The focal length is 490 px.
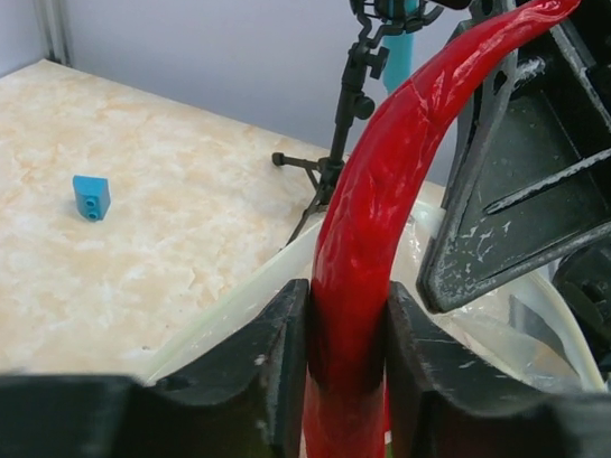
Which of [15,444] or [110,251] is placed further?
[110,251]

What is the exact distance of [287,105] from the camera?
2.356ft

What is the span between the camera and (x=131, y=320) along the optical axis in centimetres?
41.8

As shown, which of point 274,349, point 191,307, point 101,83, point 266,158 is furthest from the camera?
point 101,83

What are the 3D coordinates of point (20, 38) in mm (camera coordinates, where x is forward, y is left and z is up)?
(729, 410, 275)

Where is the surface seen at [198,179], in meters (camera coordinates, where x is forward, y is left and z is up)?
(0.577, 0.123, 0.057)

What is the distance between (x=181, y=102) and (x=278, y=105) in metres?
0.166

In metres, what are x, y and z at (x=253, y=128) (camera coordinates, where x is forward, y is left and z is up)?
(0.686, 0.071, 0.141)

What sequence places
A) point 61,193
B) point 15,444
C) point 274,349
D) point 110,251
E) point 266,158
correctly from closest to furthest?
point 15,444 < point 274,349 < point 110,251 < point 61,193 < point 266,158

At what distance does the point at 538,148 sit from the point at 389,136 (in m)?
0.080

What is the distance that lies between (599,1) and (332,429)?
164 millimetres

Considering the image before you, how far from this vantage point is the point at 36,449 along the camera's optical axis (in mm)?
33

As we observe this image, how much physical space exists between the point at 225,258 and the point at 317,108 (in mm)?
313

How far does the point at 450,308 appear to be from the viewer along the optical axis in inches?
5.98

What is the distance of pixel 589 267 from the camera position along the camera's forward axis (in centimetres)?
35.2

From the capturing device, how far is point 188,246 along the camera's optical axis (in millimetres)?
493

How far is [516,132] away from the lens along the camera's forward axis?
0.165m

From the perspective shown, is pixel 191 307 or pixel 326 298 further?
pixel 191 307

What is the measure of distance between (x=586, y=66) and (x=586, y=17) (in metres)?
0.021

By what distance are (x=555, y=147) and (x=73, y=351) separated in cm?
37.2

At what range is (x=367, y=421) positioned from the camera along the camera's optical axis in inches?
5.28

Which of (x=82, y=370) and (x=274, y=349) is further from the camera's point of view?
(x=82, y=370)

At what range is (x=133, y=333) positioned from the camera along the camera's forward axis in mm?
409
